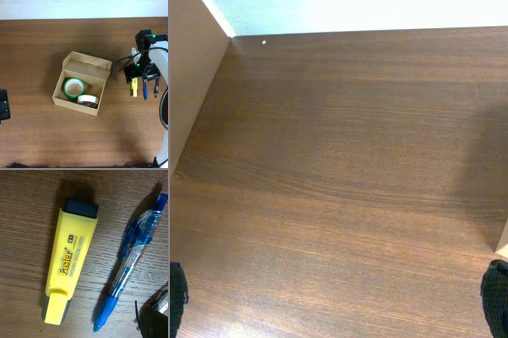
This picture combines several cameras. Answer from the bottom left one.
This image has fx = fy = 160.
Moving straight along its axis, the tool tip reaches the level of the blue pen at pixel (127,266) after 3.8 cm.
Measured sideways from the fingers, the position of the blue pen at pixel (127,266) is 4.7 cm to the right.
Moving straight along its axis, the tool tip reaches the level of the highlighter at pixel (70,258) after 3.3 cm.
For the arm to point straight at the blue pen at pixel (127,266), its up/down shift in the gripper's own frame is 1.2 cm up.
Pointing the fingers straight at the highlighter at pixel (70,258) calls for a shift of 0.1 cm to the right and 2.1 cm up.
